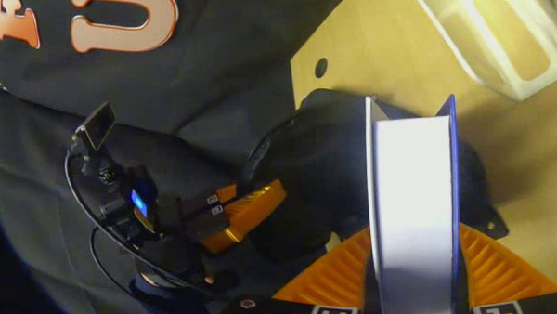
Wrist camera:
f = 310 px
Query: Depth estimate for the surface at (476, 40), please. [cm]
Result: 30.7 cm.
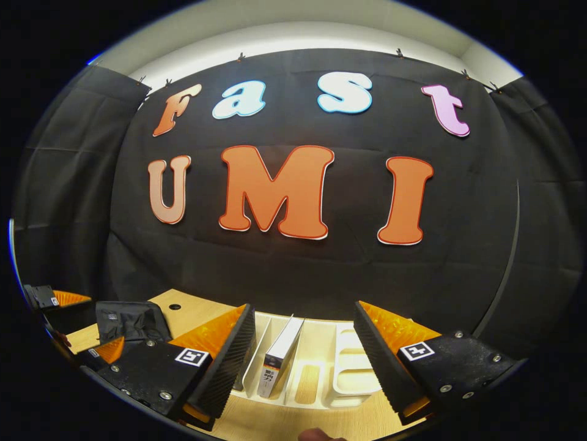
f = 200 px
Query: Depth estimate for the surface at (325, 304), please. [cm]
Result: 63.8 cm.
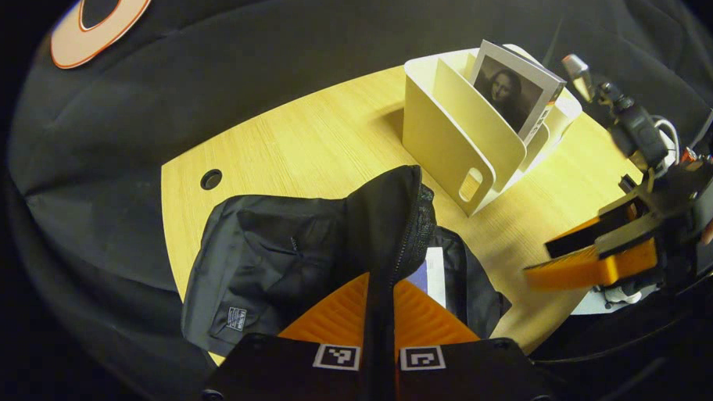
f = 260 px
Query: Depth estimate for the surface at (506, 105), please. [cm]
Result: 35.6 cm.
